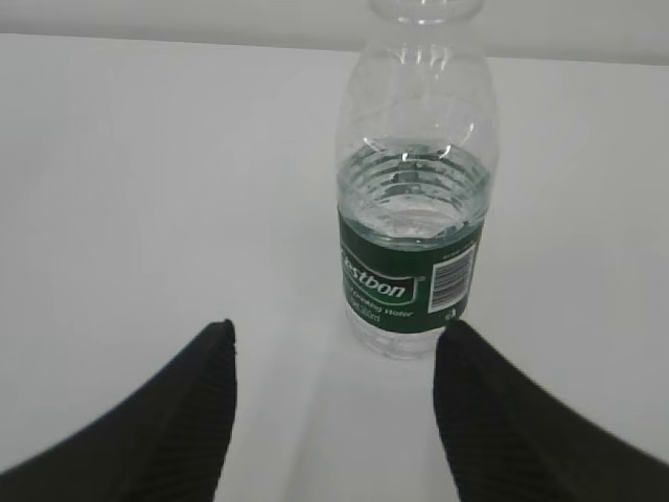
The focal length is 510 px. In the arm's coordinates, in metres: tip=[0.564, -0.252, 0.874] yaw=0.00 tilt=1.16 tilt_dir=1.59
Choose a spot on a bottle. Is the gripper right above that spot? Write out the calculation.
Bottle: at (402, 154)
Going straight down, the gripper lands at: (342, 476)
Gap right in the picture ≈ 0.024 m
Gap up in the picture ≈ 0.065 m
Picture right, in the arm's axes = (cos(yaw), sin(yaw)) = (cos(0.00), sin(0.00)) = (1.000, 0.000)
Picture up, in the arm's axes = (-sin(yaw), cos(yaw)) = (0.000, 1.000)
Move = gap right · picture right + gap up · picture up = 0.024 · (1.000, 0.000) + 0.065 · (0.000, 1.000) = (0.024, 0.065) m
Goal = tip + move = (0.564, -0.252) + (0.024, 0.065) = (0.588, -0.187) m
Length of the move = √(0.024² + 0.065²) = 0.069 m
Lined up (within 0.02 m)? 0.069 ≥ 0.02, so no
